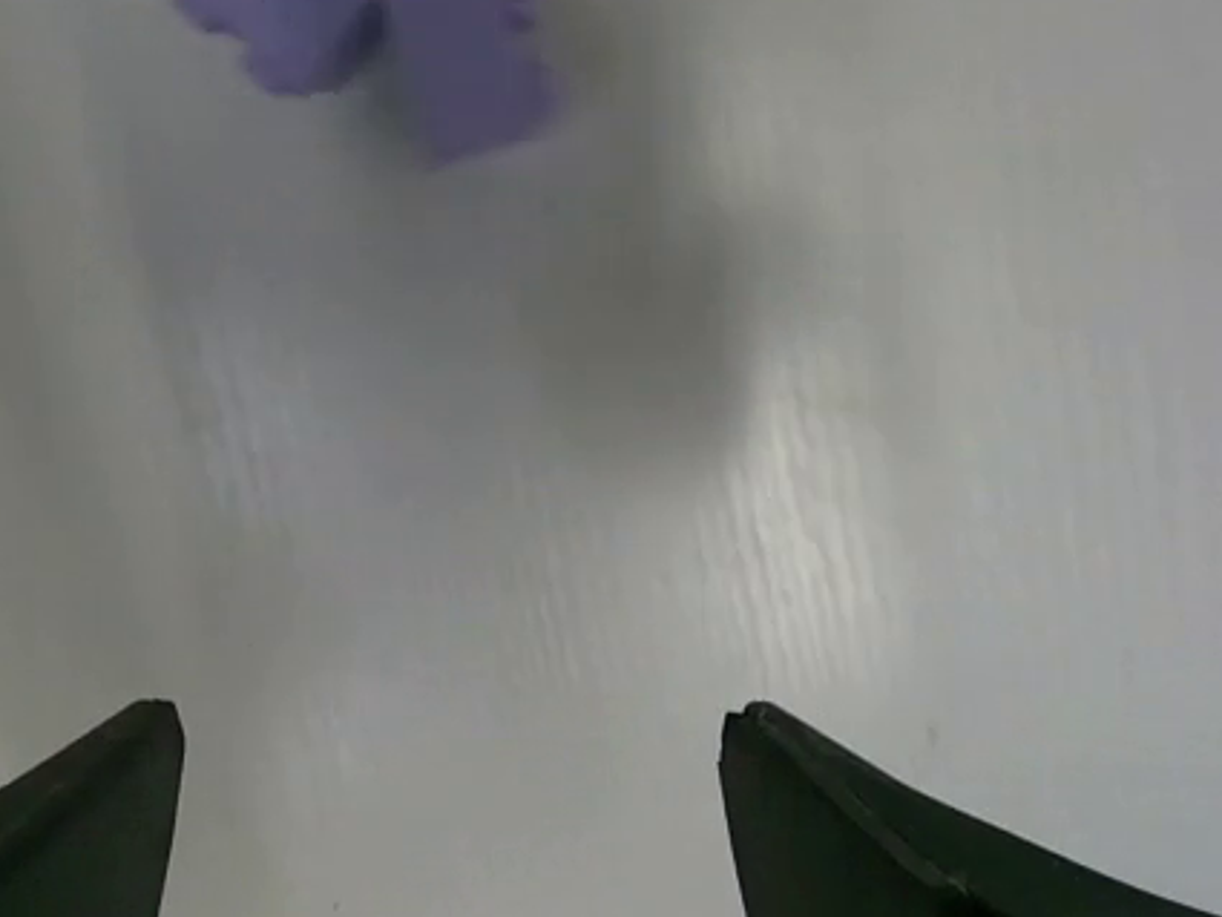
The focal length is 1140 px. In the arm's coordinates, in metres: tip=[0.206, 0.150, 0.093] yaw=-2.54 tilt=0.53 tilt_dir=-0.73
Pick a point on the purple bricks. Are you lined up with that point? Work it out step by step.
Purple bricks: pixel (363, 15)
Where the gripper would land: (517, 502)
Gap right in the picture ≈ -0.026 m
Gap up in the picture ≈ 0.094 m
Picture right, in the arm's axes = (cos(yaw), sin(yaw)) = (cos(-2.54), sin(-2.54)) = (-0.824, -0.566)
Picture up, in the arm's axes = (-sin(yaw), cos(yaw)) = (0.566, -0.824)
Move = gap right × picture right + gap up × picture up = -0.026 × (-0.824, -0.566) + 0.094 × (0.566, -0.824) = (0.075, -0.063) m
Target = tip + move = (0.206, 0.150) + (0.075, -0.063) = (0.281, 0.087) m
Length of the move = √(0.075² + (-0.063)²) = 0.098 m
Lined up (within 0.02 m)? 0.098 ≥ 0.02, so no
